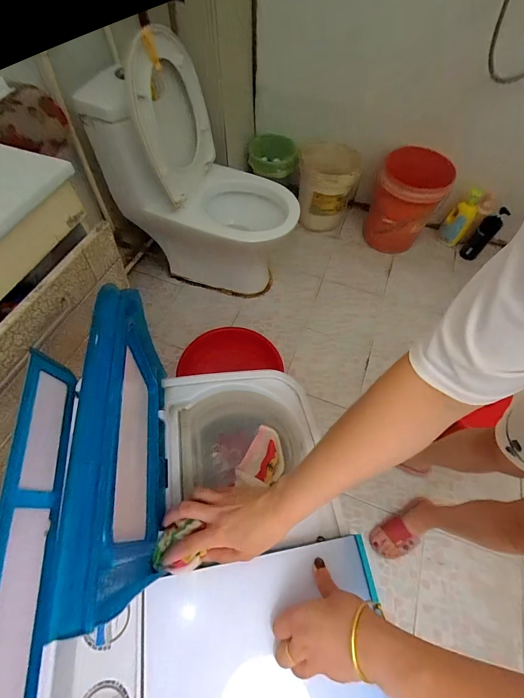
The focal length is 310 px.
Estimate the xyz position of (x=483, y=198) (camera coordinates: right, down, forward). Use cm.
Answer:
(104.5, -71.2, 148.2)

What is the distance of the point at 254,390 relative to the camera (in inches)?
21.32

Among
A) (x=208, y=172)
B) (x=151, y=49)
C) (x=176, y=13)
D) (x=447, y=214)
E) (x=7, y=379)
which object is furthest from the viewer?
(x=447, y=214)

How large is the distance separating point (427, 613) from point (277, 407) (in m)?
0.856

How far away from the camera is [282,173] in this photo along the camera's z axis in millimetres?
1510

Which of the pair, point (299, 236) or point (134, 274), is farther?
point (299, 236)

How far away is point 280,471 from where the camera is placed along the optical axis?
481mm

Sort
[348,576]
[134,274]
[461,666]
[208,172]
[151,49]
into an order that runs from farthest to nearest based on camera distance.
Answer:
[134,274] > [208,172] > [151,49] > [348,576] > [461,666]

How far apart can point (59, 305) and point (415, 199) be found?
141.6cm

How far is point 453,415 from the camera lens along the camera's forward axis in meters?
0.303

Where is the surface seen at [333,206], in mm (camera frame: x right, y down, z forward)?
(348, -700, 1536)

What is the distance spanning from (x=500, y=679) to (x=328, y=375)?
1.052 metres

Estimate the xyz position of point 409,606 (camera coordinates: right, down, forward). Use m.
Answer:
(0.421, 0.733, 0.894)

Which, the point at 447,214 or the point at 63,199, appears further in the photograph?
the point at 447,214

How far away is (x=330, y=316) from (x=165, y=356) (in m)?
0.720

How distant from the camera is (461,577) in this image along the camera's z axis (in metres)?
0.954

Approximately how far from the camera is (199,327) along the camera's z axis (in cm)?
142.3

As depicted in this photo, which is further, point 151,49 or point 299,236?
point 299,236

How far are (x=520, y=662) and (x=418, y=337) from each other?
1014 mm

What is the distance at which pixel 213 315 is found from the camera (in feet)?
4.666

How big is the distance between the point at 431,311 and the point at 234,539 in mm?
1341

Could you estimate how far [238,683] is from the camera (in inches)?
14.65

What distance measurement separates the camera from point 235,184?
1.209 m
